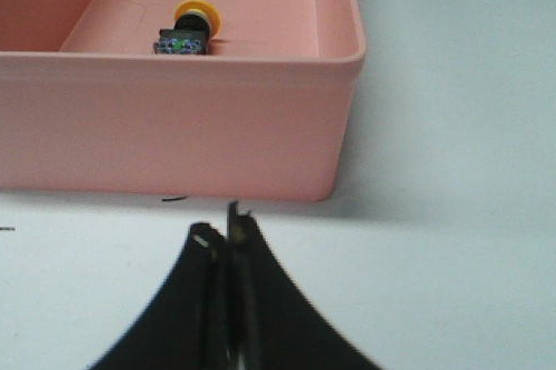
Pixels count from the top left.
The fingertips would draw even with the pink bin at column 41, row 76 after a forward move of 16.5 cm.
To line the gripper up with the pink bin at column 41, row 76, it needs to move 9.1 cm left.
